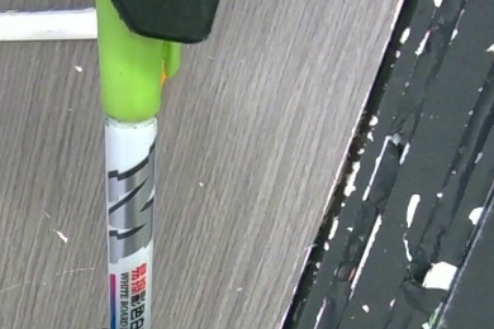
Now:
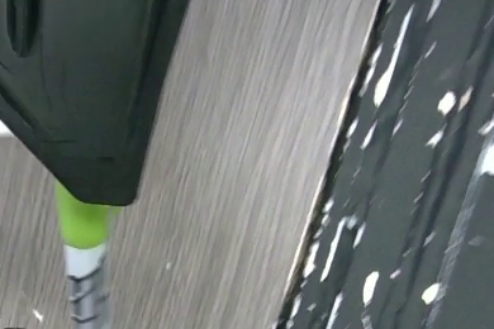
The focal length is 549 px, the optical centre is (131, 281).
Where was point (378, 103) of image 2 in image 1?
[437, 2]
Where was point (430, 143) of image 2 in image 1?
[489, 51]
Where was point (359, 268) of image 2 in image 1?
[402, 189]
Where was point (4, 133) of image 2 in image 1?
[26, 35]
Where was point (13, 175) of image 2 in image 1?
[36, 84]
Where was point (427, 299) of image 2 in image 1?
[473, 220]
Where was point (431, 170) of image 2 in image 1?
[487, 81]
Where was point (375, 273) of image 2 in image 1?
[417, 196]
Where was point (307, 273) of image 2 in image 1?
[347, 194]
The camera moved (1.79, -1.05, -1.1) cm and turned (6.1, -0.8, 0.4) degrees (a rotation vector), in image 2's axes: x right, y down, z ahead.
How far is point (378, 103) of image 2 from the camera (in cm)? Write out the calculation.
In image 1: (437, 2)
Lens distortion: too large to triangulate
Depth ~ 24.7 cm
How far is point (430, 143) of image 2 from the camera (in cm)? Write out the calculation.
In image 1: (489, 51)
Lens distortion: too large to triangulate
Depth ~ 24.4 cm
